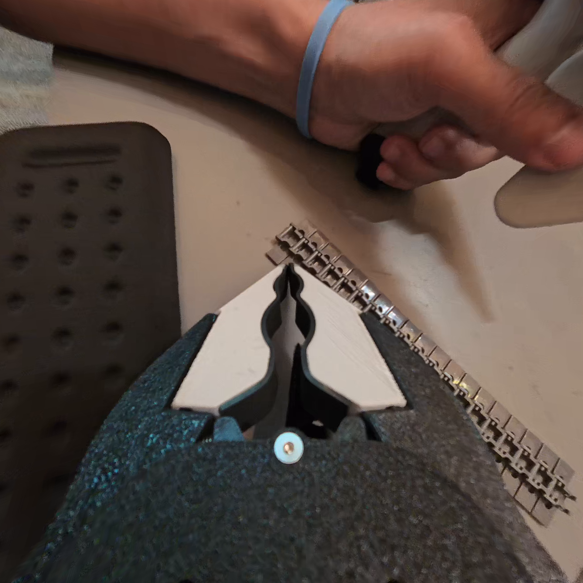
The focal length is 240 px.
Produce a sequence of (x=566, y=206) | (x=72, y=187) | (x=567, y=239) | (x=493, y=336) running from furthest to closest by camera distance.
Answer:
(x=567, y=239) > (x=493, y=336) > (x=72, y=187) > (x=566, y=206)

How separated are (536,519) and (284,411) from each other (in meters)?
0.159

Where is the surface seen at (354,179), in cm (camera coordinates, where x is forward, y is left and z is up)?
(18.3, -4.7, 8.4)

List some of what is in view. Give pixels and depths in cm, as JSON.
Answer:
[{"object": "strip", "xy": [419, 343], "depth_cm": 15.9}, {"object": "blue wristband", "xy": [311, 69], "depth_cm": 13.1}]

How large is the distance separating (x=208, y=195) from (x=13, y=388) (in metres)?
0.144

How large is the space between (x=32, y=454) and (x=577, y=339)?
1.065 feet

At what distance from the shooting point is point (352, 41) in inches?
4.62

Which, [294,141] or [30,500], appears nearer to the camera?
[30,500]

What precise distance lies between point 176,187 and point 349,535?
0.191 meters

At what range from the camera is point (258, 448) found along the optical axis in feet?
0.168

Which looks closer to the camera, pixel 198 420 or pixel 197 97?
pixel 198 420

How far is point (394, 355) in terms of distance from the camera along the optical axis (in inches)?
3.05

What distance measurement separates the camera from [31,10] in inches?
6.07

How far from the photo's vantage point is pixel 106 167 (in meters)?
0.144

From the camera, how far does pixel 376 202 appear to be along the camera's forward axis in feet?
0.591

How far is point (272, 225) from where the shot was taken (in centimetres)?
16.9

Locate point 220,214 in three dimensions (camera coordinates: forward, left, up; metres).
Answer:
(0.167, 0.048, 0.053)

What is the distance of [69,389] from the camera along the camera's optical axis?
4.62 inches
